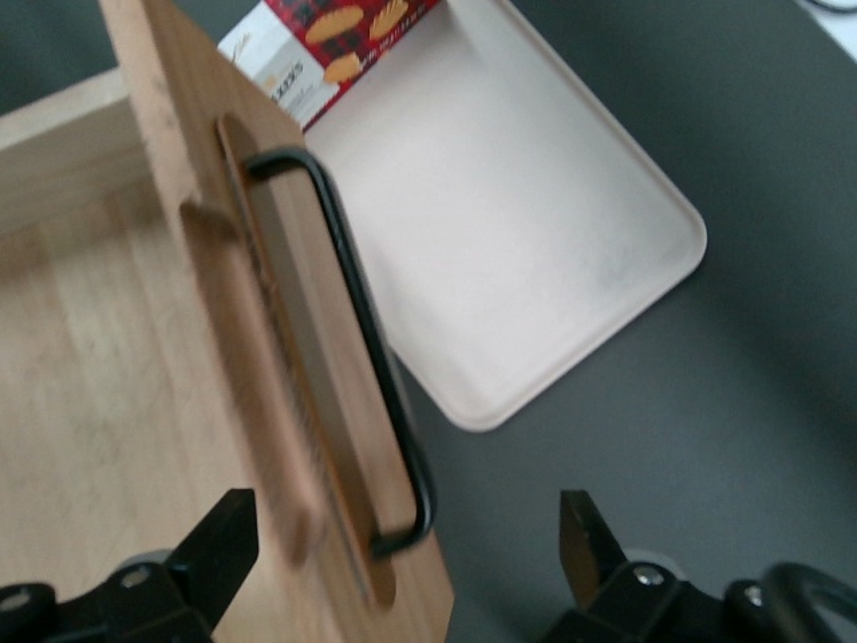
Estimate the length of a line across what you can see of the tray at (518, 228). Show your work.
Real size ≈ 31.3 cm
Opposite edges: (371, 73), (598, 346)
Size in the image = √((598 − 371)² + (346 − 73)²) = 355 px
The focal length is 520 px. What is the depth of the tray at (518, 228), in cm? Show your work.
Distance from the camera = focal length × real size / size in the image = 520 × 31.3 / 355 = 45.8 cm
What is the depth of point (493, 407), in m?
0.456
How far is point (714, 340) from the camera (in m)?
0.424
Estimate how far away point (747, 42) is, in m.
0.408
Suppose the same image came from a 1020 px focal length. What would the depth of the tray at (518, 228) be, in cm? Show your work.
Distance from the camera = focal length × real size / size in the image = 1020 × 31.3 / 355 = 89.9 cm
